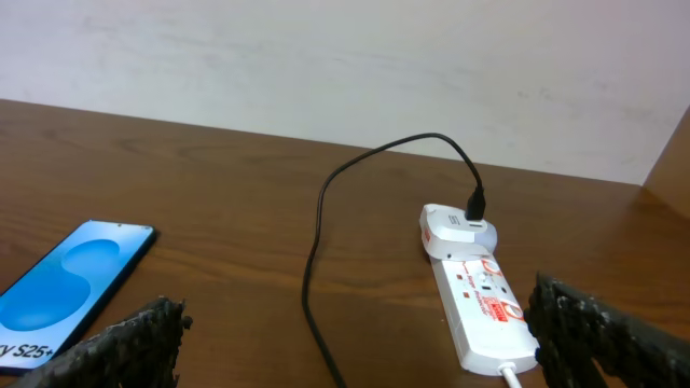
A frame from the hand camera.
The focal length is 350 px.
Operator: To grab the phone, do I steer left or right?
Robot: left
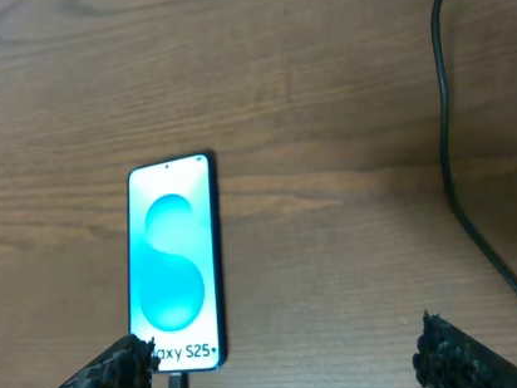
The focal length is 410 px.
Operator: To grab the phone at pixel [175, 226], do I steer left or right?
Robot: left
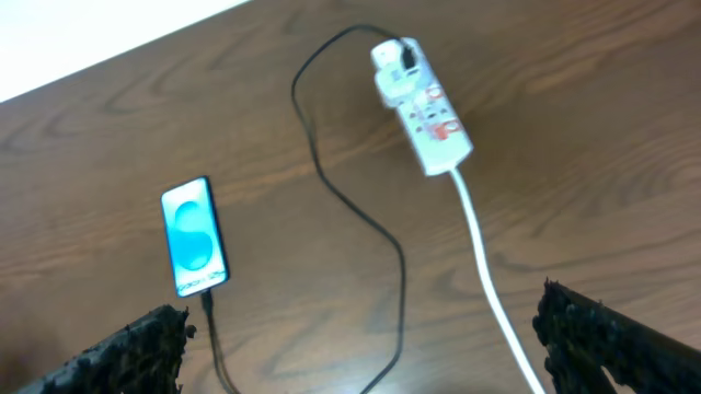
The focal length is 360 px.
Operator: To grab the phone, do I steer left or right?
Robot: left
